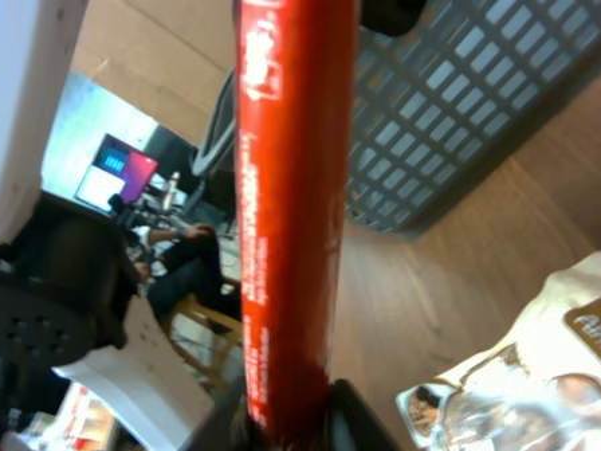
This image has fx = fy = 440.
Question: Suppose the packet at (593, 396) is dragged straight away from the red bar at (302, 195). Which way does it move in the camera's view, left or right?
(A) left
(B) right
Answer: (B) right

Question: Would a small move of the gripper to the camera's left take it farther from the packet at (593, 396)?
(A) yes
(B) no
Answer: (A) yes

